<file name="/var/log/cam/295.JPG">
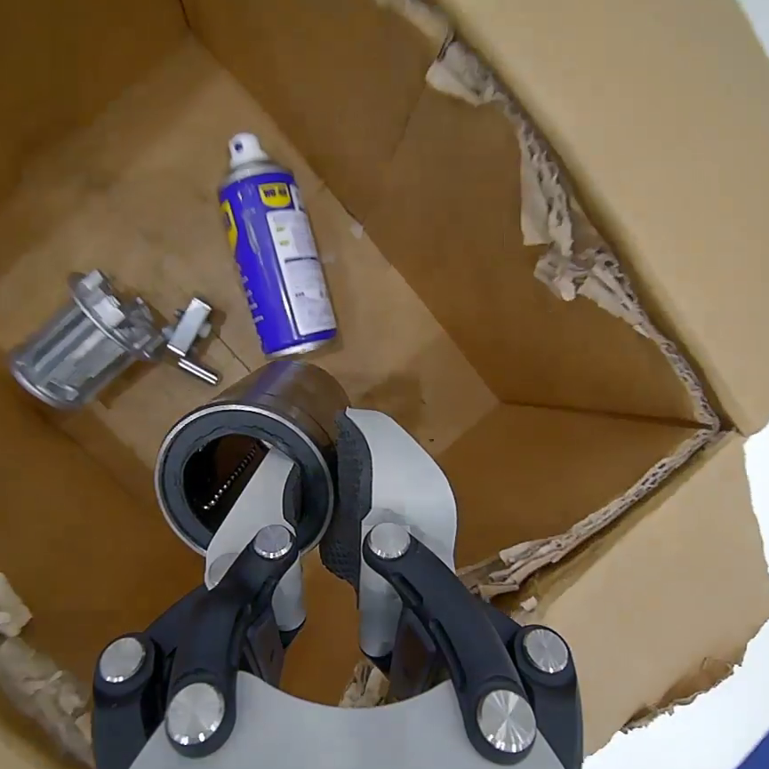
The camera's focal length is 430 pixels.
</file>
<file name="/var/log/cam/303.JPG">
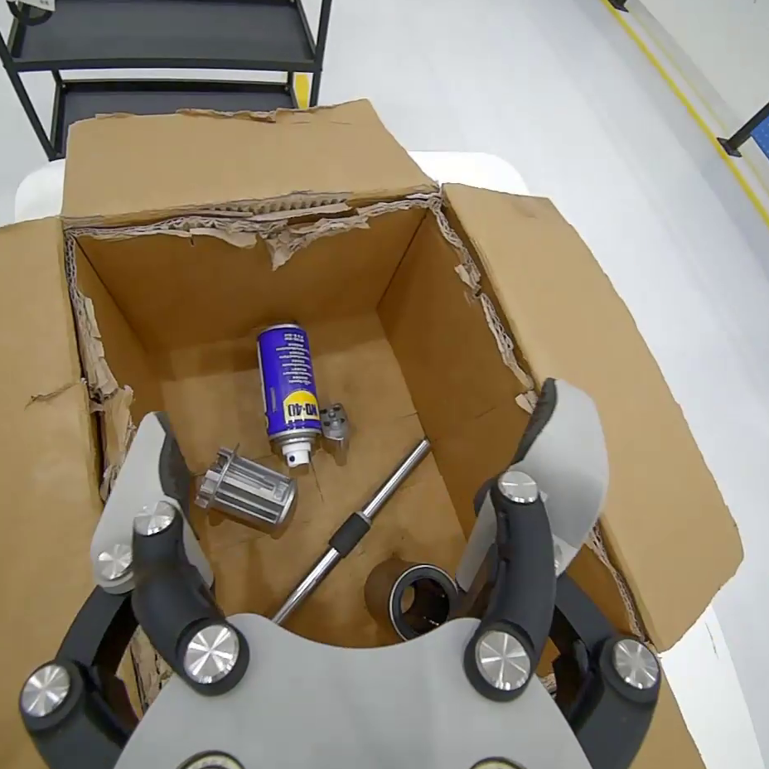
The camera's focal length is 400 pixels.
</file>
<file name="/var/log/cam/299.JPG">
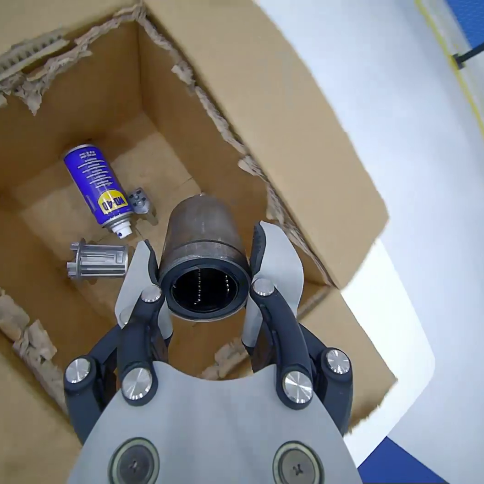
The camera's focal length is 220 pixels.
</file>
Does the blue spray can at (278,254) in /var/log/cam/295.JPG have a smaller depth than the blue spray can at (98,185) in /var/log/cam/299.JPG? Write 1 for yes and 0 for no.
1
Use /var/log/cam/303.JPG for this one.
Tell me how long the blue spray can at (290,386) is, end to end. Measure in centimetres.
approx. 12.0 cm
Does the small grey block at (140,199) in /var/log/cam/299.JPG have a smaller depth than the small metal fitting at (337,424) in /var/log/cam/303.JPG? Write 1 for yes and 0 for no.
1
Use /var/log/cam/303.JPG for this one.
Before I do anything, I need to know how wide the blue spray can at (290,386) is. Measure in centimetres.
approx. 4.3 cm
